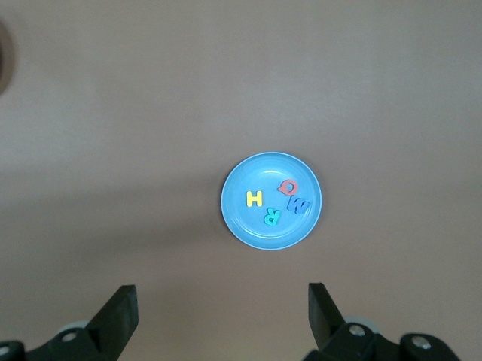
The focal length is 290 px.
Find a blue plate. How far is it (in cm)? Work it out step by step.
Location: (263, 233)
Endpoints: (221, 201), (321, 201)
Size in the image = 321 - 221 = 100 px
Actual size ≈ 19.8 cm
Distance from the camera = focal length · actual size / size in the image = 290 · 19.8 / 100 = 57.4 cm
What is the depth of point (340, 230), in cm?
60.4
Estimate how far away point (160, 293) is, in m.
0.63
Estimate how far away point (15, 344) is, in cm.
9.8
